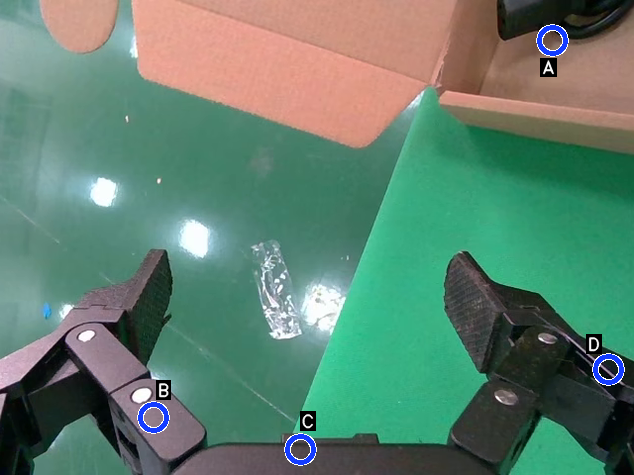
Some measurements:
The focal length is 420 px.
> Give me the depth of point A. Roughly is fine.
224 mm.
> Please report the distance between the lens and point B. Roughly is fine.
76 mm.
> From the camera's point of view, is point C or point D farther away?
Point D.
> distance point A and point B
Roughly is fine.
243 mm.
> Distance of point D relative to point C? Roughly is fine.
74 mm.
